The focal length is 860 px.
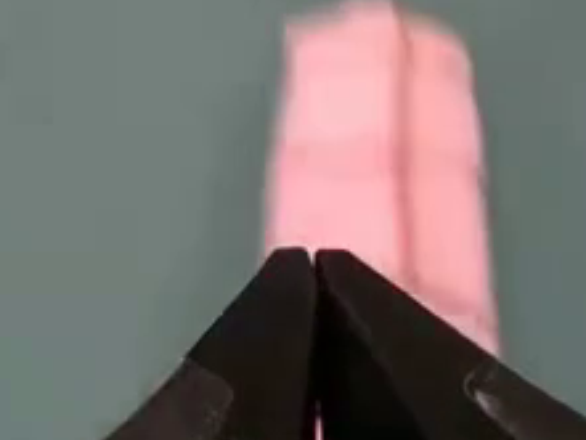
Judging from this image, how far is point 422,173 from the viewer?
1.060ft

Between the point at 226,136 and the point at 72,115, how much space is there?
77mm

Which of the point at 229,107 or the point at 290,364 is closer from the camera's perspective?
the point at 290,364

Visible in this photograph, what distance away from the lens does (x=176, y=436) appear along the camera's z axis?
0.063 meters

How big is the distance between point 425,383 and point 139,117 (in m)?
0.342

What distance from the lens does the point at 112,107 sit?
40.4 centimetres

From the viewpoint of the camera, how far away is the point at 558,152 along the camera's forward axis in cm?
36.8

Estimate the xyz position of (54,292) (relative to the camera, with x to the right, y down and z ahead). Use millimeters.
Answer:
(-92, 27, 326)

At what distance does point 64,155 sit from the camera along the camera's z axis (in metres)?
0.383

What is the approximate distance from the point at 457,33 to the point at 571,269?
0.509ft

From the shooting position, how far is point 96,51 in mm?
436

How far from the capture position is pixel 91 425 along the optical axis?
28.2 cm

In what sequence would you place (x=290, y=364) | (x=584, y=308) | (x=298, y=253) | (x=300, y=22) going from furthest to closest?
(x=300, y=22) > (x=584, y=308) > (x=298, y=253) > (x=290, y=364)

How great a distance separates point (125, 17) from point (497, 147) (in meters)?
0.213

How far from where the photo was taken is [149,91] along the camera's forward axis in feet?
1.354

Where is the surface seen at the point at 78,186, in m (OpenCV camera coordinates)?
(-0.094, -0.015, 0.369)

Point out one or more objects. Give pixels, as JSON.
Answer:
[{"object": "towel", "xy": [377, 163]}]

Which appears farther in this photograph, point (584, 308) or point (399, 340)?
point (584, 308)
